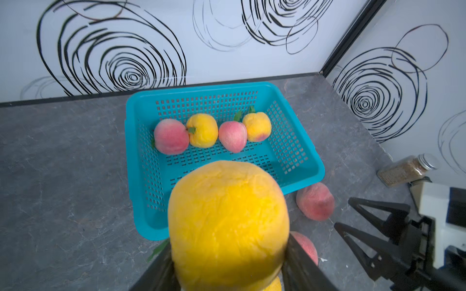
> xyz of the pink peach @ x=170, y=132 relative to the camera, in mm, axes x right, y down, z forward.
-126, -28, 337
